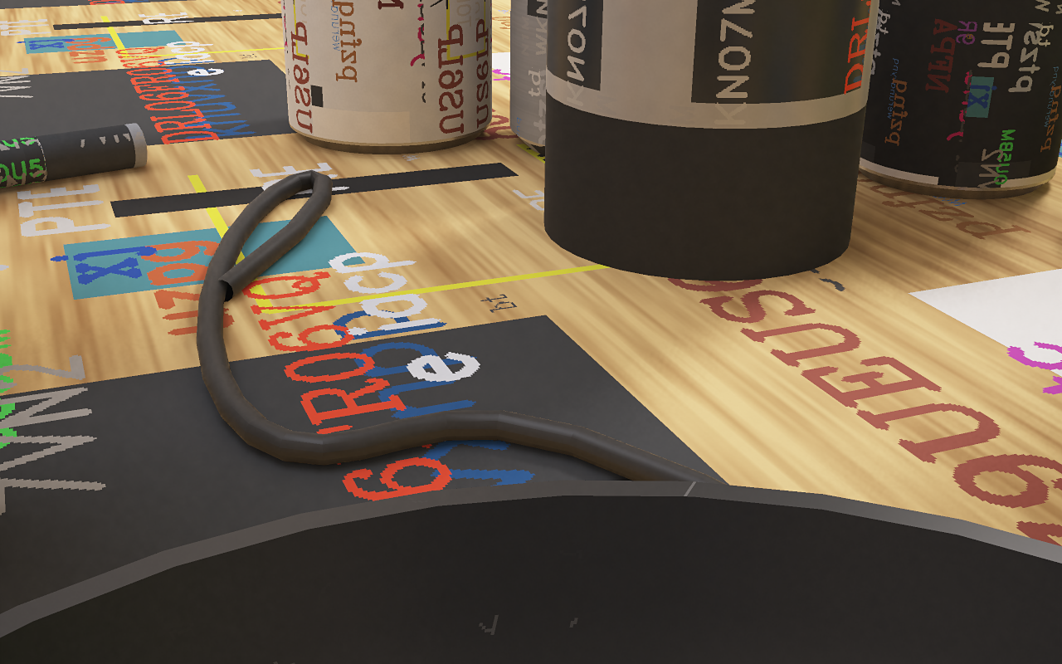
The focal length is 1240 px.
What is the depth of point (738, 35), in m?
0.294
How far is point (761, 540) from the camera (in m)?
0.122
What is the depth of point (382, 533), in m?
0.119
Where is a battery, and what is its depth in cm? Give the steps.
Pixel: (71, 154)
Opposite edges: (68, 132), (74, 176)
Apparent span = sqrt((74 - 68)^2 + (176 - 132)^2) = 44 px
True span ≈ 1.4 cm
Depth = focal length * true span / apparent span = 1240 * 1.4 / 44 = 39.5 cm
